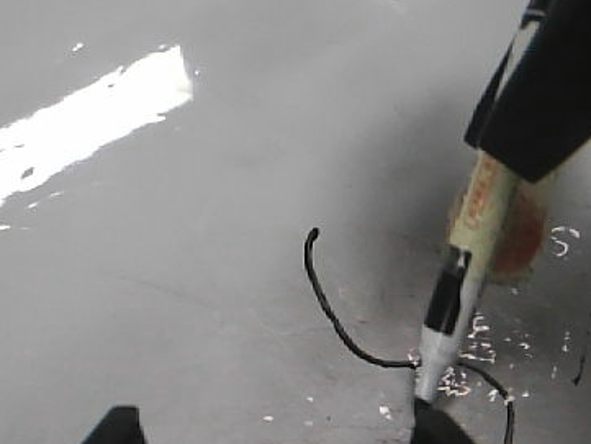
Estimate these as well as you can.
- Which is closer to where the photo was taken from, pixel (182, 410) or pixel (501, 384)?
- pixel (182, 410)
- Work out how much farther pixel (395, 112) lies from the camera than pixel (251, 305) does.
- around 5.8 centimetres
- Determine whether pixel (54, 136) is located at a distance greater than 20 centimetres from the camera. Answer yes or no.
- yes
